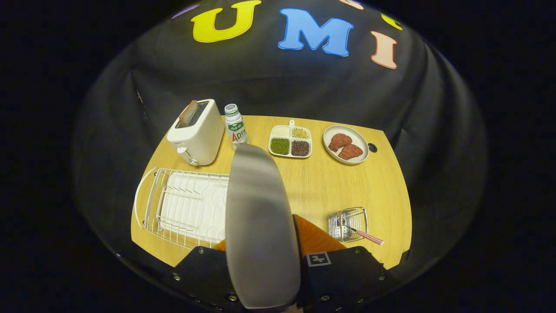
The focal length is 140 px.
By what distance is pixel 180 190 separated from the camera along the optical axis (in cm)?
37.2

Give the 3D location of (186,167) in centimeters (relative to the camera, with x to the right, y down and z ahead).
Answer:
(-34.5, 2.1, 43.2)

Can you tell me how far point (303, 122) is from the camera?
1.930ft

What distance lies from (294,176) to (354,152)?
0.258m

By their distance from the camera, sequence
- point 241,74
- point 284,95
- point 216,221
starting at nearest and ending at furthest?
point 216,221, point 241,74, point 284,95

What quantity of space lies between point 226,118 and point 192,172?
0.721ft

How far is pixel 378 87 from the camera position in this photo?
0.505 metres

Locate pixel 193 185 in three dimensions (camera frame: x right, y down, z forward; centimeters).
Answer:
(-28.5, 8.6, 38.7)

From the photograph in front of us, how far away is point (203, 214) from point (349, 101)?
84.2cm

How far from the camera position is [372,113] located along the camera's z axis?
66.6cm

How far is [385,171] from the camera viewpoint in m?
0.466

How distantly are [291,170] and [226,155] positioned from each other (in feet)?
0.759

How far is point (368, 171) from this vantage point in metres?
0.465

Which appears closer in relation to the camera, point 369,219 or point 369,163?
point 369,219

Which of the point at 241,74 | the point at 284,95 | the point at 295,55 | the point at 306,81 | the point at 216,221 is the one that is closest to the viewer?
the point at 216,221

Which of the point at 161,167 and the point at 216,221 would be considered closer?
the point at 216,221

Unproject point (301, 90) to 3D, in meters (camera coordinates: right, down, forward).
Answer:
(0.090, -0.385, 0.584)

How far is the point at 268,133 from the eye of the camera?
0.542 m

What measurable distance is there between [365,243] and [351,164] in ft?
1.070

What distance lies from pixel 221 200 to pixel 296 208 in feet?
0.714

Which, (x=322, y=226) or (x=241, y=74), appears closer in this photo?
(x=322, y=226)

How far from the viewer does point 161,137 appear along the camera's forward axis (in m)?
0.699

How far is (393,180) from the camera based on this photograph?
444mm
